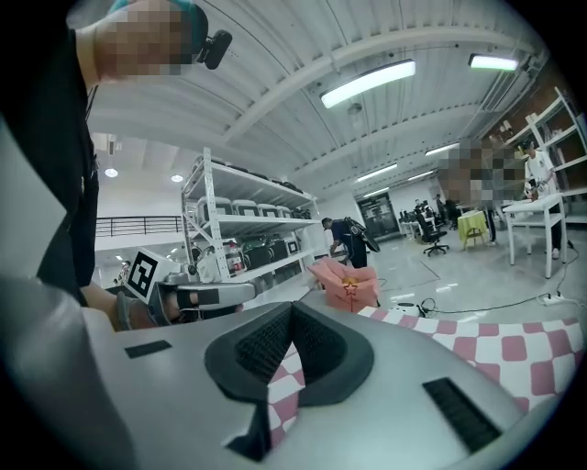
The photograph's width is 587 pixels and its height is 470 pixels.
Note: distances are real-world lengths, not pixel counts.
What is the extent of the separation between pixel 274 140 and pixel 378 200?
14.700 ft

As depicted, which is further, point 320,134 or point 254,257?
point 320,134

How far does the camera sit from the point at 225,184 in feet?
3.984

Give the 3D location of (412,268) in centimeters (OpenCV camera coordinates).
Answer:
(246.6, 71.7, 229.6)

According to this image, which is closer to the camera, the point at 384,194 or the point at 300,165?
the point at 300,165

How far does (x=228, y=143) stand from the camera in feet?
5.505

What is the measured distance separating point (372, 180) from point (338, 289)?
192.57 inches

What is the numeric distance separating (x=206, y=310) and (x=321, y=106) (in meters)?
2.464

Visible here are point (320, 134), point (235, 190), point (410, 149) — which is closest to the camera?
point (235, 190)

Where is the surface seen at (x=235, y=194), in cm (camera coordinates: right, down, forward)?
(-65.8, -45.3, 148.4)

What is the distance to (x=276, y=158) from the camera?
266.8 cm

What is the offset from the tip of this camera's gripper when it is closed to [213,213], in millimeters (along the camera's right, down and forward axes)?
(-510, -185, 717)

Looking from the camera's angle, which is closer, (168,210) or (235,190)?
(235,190)

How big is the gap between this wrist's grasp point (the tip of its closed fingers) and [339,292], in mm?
1461

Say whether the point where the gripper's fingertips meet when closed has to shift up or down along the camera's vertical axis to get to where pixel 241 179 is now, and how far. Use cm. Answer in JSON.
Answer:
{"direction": "up", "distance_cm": 56.8}

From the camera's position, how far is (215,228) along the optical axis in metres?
0.816

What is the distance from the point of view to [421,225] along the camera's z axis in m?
2.665

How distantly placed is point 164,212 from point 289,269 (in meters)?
6.315

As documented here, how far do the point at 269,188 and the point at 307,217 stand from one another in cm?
100.3

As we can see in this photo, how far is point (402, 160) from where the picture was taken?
11.693ft

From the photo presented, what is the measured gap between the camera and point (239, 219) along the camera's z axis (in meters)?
1.035

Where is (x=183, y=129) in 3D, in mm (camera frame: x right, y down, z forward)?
(-1368, -1306, 1219)

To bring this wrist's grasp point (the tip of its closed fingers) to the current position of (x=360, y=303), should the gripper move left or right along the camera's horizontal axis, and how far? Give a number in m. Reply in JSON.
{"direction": "right", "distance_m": 0.706}

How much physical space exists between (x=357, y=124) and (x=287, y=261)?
2684 millimetres

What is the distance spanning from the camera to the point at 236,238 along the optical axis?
5.290 feet

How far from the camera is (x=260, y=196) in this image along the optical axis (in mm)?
1762

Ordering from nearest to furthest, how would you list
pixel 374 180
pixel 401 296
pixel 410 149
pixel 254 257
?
pixel 254 257
pixel 401 296
pixel 410 149
pixel 374 180
